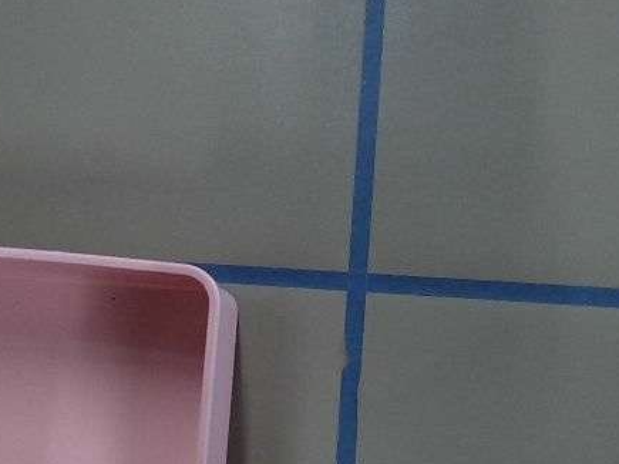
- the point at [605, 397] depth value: 34.2cm
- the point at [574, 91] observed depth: 35.7cm
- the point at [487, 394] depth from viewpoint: 34.5cm
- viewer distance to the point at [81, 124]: 36.8cm
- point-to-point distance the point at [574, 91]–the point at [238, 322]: 21.6cm
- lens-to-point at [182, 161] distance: 36.3cm
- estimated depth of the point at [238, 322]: 35.3cm
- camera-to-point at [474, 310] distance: 34.9cm
